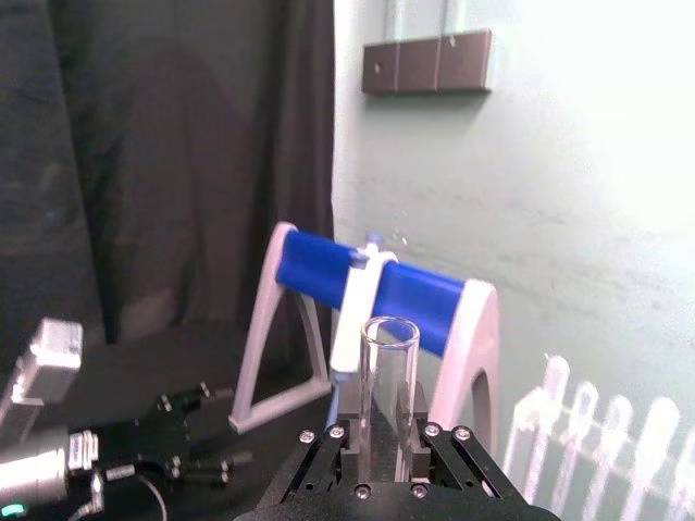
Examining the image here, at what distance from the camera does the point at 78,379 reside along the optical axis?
2.169 ft

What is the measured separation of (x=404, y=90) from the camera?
2.560 ft

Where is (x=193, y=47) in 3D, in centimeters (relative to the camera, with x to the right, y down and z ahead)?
(-26.2, -36.3, 72.4)

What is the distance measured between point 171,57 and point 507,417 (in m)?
0.88

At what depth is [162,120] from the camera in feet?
2.38

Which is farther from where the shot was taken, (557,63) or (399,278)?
(557,63)

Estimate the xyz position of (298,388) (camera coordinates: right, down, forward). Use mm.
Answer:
(-75, 198, 657)

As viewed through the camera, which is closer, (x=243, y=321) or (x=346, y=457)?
(x=346, y=457)

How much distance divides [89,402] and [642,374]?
815 millimetres

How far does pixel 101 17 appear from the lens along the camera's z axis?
63.6 cm

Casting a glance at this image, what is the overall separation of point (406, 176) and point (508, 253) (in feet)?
0.83

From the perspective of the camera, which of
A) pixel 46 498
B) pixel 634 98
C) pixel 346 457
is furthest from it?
pixel 634 98

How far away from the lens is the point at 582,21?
0.60 meters

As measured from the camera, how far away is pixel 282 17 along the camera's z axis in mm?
794

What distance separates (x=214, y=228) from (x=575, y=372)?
69.7 cm

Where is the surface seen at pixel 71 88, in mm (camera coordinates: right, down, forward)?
(-412, -256, 633)

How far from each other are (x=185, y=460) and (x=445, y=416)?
0.767 feet

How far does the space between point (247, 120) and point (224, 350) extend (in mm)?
434

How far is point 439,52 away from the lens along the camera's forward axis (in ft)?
2.38

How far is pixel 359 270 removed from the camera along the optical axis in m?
0.41

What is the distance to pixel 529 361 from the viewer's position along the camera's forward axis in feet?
2.48

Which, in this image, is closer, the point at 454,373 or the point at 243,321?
the point at 454,373

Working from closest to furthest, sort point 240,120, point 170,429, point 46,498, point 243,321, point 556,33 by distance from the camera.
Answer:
point 46,498, point 170,429, point 556,33, point 240,120, point 243,321
